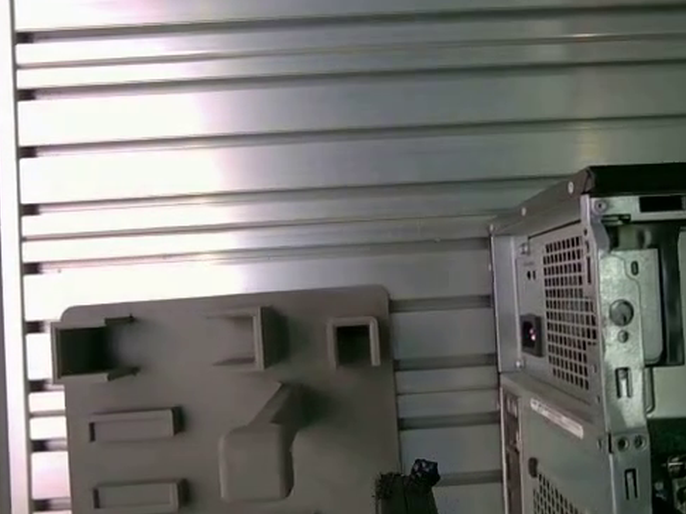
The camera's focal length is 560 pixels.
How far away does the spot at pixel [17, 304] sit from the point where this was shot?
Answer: 383 millimetres
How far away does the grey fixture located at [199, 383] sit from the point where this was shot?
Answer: 369 millimetres
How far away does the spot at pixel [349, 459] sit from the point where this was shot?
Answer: 365 millimetres
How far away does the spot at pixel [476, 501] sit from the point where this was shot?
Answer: 366 millimetres
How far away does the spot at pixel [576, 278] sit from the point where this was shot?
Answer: 262 millimetres
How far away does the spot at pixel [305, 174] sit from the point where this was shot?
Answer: 384 millimetres
